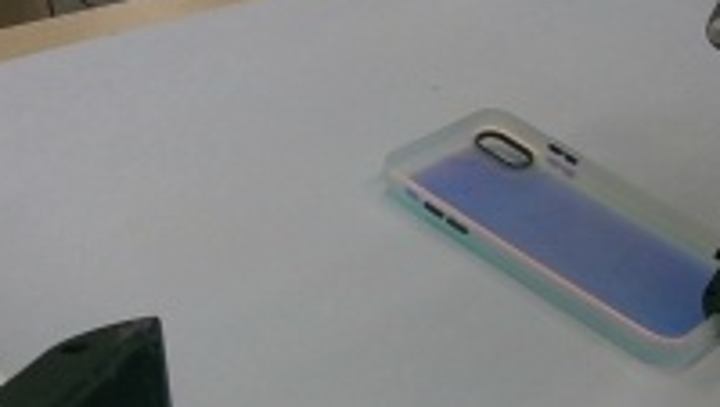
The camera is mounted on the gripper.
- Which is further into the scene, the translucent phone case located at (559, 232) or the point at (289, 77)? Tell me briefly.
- Probably the point at (289, 77).
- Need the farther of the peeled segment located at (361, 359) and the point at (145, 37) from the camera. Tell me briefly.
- I don't see a peeled segment.
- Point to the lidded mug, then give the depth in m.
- This image doesn't seem to have a lidded mug in it.
